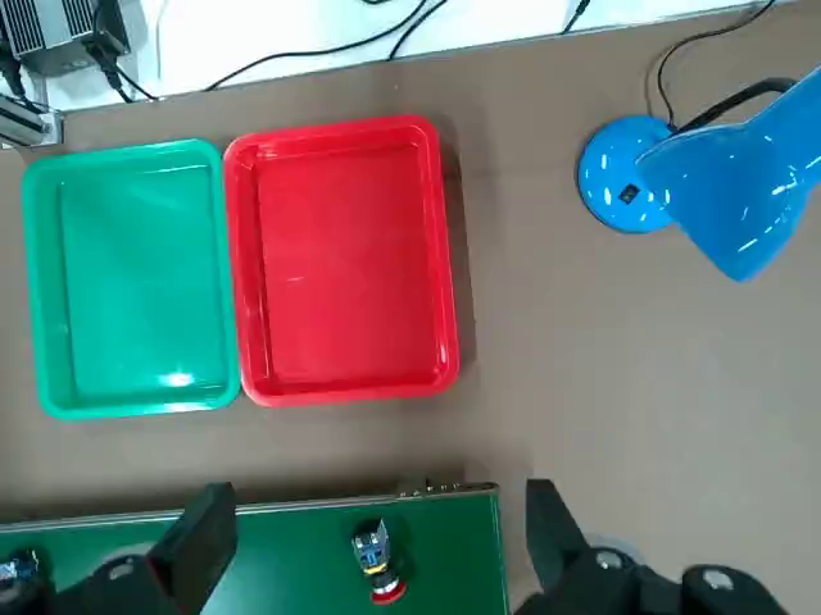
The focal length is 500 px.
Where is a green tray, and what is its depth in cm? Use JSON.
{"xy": [126, 237], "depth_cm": 63.9}
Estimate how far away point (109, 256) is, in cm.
64.1
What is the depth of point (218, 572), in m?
0.125
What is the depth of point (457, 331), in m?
0.612
